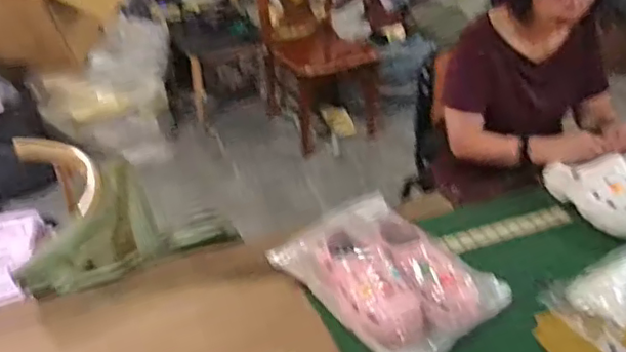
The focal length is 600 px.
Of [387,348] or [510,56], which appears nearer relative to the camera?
[387,348]

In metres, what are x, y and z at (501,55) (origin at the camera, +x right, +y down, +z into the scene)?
(0.528, -0.336, 1.710)

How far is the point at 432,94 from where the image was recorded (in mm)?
2029

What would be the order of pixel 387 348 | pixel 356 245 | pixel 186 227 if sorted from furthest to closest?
pixel 186 227
pixel 356 245
pixel 387 348

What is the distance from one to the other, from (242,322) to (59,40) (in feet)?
6.386

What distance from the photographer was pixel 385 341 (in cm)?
102.0

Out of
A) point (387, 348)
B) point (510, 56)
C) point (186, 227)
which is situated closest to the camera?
point (387, 348)

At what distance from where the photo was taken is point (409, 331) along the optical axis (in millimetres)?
1020

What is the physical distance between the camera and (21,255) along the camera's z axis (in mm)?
1333

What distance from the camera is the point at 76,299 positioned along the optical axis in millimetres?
1184

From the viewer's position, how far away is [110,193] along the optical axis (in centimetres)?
137.9

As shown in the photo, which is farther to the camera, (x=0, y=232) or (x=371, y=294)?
(x=0, y=232)

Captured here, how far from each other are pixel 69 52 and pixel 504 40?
1952 mm

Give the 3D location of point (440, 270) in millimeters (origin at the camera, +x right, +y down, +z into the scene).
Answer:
(227, 170, 1088)

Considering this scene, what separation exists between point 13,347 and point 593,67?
1.556m

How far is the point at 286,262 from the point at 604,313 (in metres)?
0.604

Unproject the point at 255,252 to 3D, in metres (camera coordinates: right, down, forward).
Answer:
(-0.125, 0.168, 1.304)

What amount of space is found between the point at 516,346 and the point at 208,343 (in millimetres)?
602

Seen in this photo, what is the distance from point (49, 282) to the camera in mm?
1149

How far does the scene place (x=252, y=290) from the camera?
1.277 metres

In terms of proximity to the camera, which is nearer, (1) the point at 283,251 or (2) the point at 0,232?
(1) the point at 283,251

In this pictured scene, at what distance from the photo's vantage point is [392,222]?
3.924 feet

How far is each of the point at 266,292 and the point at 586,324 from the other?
24.45 inches
